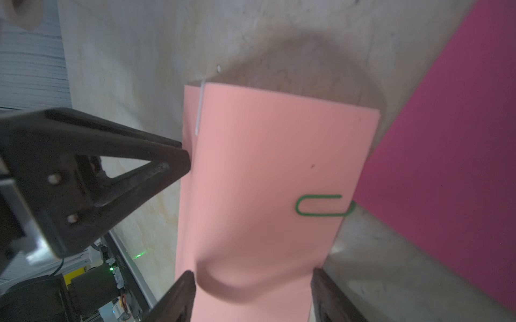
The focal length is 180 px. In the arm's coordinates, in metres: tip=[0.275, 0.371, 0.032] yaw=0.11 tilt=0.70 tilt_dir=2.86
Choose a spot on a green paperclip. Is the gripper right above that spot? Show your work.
Green paperclip: pixel (307, 196)
Spot straight below the gripper: (275, 255)
Gap right in the image ≈ 0.021 m
Gap up in the image ≈ 0.041 m
Image right, in the arm's axes = (cos(yaw), sin(yaw)) = (cos(0.11), sin(0.11)) = (0.994, 0.110)
Image up, in the arm's axes = (-sin(yaw), cos(yaw)) = (-0.110, 0.994)
Move = gap right · image right + gap up · image up = 0.021 · (0.994, 0.110) + 0.041 · (-0.110, 0.994) = (0.016, 0.043) m
New position = tip + move = (0.275, 0.371) + (0.016, 0.043) = (0.291, 0.414) m
Length of the move = √(0.016² + 0.043²) = 0.046 m
Lined up (within 0.02 m)? 0.046 ≥ 0.02, so no
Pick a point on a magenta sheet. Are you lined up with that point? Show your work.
Magenta sheet: pixel (436, 187)
Spot straight below the gripper: (275, 255)
Gap right in the image ≈ 0.063 m
Gap up in the image ≈ 0.051 m
Image right, in the arm's axes = (cos(yaw), sin(yaw)) = (cos(0.11), sin(0.11)) = (0.994, 0.110)
Image up, in the arm's axes = (-sin(yaw), cos(yaw)) = (-0.110, 0.994)
Move = gap right · image right + gap up · image up = 0.063 · (0.994, 0.110) + 0.051 · (-0.110, 0.994) = (0.057, 0.058) m
New position = tip + move = (0.275, 0.371) + (0.057, 0.058) = (0.332, 0.429) m
Length of the move = √(0.057² + 0.058²) = 0.081 m
Lined up (within 0.02 m)? 0.081 ≥ 0.02, so no
